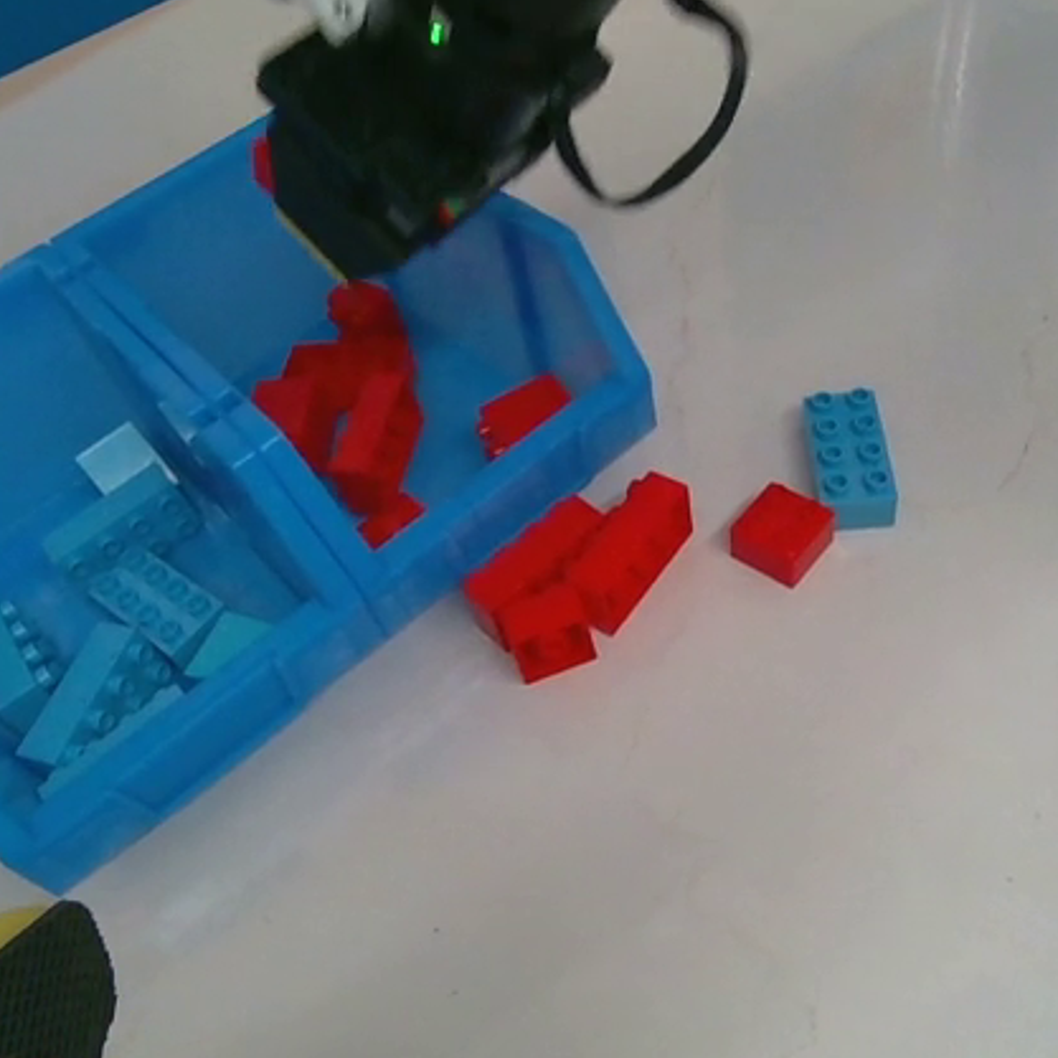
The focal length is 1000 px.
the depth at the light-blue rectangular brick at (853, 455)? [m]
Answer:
About 0.422 m from the camera.
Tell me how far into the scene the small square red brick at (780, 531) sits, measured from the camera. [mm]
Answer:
Somewhere near 403 mm.
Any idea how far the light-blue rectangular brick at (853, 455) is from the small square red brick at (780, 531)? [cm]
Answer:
Roughly 5.2 cm.
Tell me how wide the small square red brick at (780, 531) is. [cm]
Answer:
Best guess: 3.6 cm.
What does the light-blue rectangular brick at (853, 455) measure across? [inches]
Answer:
Roughly 1.3 in.
